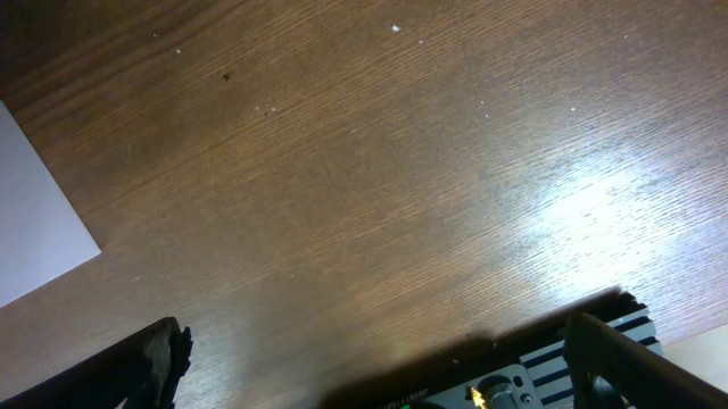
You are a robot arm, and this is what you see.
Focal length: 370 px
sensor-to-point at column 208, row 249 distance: 0.295 meters
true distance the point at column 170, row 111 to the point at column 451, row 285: 0.252 meters
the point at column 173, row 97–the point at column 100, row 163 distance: 0.080 meters
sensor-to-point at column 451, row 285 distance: 0.298 meters
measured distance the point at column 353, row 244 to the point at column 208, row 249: 0.116 meters
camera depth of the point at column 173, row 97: 0.264 meters
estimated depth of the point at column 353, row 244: 0.291 meters
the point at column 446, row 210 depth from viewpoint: 0.281 meters
